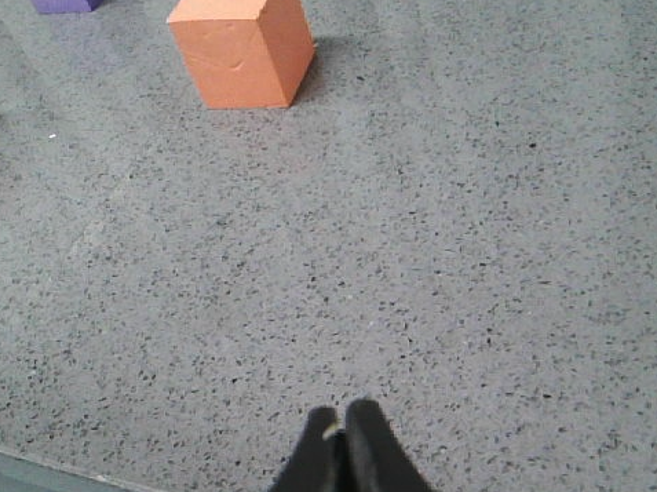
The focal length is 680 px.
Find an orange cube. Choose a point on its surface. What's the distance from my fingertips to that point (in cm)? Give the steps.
Where the fingertips would meet: pixel (358, 456), depth ≈ 11.7 cm
Orange cube: pixel (240, 28), depth ≈ 38.4 cm
Ahead = object depth - fingertip depth = 38.4 - 11.7 = 26.7 cm
Right of the fingertips ≈ -6.0 cm
Down from the fingertips ≈ -16.9 cm
Straight-line distance = sqrt(ahead^2 + right^2 + down^2) = sqrt(26.7^2 + (-6.0)^2 + (-16.9)^2) = 32.2 cm
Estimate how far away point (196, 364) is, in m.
0.309
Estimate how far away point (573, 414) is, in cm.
25.4
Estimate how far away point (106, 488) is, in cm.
28.6
